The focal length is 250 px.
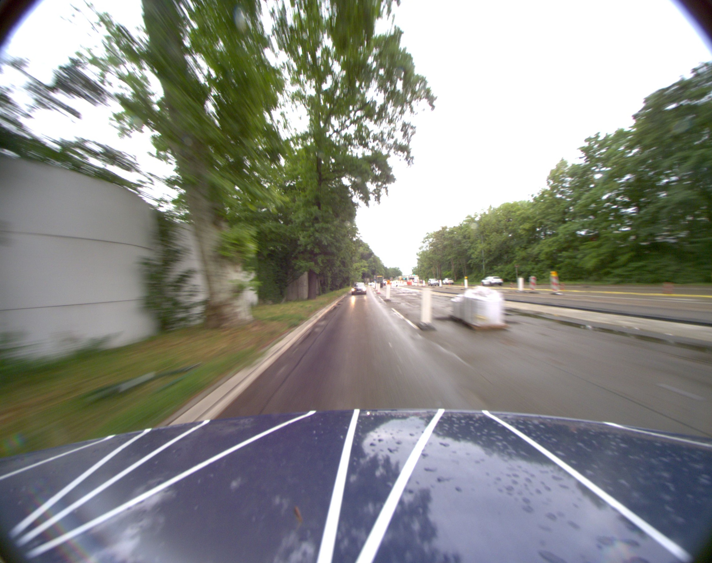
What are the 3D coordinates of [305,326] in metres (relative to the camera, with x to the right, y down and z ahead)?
(-1.85, 1.48, 8.84)

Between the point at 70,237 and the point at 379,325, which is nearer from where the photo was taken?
the point at 70,237

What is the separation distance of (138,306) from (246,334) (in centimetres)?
314

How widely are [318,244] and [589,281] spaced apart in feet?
97.5

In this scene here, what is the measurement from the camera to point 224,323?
6933mm

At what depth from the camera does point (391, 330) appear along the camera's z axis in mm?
8503

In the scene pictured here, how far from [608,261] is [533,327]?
84.9 feet

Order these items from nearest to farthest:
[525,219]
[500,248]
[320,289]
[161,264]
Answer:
[161,264], [320,289], [525,219], [500,248]

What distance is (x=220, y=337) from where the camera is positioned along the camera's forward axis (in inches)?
261

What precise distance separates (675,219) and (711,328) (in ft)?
65.3

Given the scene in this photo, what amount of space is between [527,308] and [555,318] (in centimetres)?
313

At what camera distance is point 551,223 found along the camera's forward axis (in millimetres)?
34171

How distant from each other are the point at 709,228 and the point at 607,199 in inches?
296

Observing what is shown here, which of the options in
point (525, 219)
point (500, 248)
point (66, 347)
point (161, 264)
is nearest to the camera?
point (66, 347)

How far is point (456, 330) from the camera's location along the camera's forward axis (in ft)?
27.1

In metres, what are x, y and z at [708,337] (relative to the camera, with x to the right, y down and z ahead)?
(8.60, 1.29, 6.13)

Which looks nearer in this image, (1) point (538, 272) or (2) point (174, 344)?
(2) point (174, 344)

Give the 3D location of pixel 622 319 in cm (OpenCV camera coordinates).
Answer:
(919, 122, 866)

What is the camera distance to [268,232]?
2237 centimetres

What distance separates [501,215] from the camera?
4278cm

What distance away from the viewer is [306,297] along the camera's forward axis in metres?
25.2

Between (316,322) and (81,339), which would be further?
(316,322)

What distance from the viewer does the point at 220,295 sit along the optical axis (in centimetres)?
698
